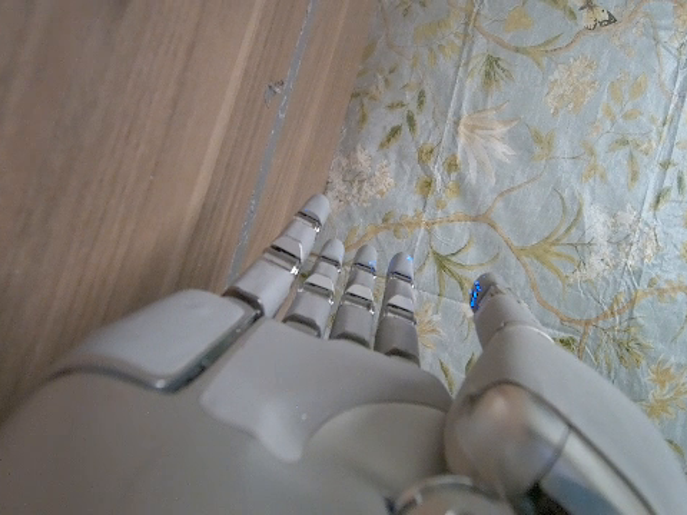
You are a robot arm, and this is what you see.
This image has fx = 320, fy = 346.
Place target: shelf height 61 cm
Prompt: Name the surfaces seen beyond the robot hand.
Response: Wood-grain surface and floral fabric

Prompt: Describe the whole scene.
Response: A pale grey robotic hand with jointed fingers reaches forward from the bottom of the view. Brown wood-grain paneling fills the left side, and a light blue material patterned with flowers, leaves and branches covers the right. The hand doesn't appear to be holding anything.

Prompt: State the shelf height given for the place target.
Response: The shelf height is 61 cm.

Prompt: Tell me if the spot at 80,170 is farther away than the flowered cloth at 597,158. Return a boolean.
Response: false

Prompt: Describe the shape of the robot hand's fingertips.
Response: Rounded and tapered

